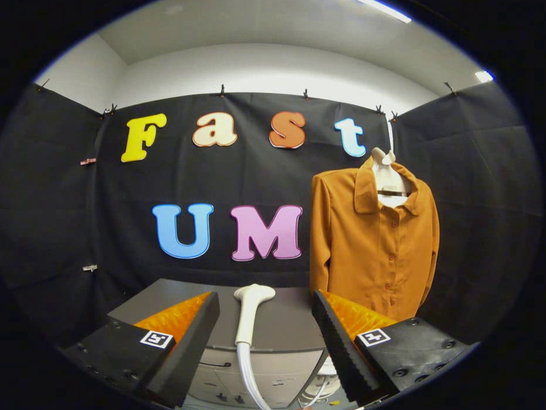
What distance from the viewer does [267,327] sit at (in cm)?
36.2

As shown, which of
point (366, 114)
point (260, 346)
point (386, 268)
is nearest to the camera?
point (260, 346)

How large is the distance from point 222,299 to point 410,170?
1.342 meters

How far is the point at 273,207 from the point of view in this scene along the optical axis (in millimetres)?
995

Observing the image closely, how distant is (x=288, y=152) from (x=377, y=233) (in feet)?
2.461

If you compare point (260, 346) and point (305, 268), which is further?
point (305, 268)

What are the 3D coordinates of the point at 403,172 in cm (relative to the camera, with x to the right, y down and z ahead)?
(39.1, -11.4, 47.4)

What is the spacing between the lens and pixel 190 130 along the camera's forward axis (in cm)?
90.0

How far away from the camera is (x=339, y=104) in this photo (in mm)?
1116

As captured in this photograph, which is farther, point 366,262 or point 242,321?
point 366,262

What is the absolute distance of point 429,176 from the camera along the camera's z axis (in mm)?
853

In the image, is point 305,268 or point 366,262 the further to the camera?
point 305,268

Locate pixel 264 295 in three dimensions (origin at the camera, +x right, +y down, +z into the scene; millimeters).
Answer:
(-23, 293, 486)

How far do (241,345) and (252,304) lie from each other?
0.489ft

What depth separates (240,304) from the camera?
18.54 inches

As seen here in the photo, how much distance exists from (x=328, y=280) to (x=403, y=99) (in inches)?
77.15

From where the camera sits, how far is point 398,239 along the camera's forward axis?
433 mm

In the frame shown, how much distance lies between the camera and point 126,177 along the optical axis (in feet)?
2.661

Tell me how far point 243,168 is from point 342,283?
78.3 centimetres

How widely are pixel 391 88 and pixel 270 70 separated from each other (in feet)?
3.865

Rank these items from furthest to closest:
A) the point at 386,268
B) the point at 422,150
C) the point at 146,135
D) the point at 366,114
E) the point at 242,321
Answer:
the point at 366,114 → the point at 422,150 → the point at 146,135 → the point at 386,268 → the point at 242,321

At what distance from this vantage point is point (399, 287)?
0.417 m

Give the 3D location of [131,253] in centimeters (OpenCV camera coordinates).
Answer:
(-78.3, 30.0, 82.1)
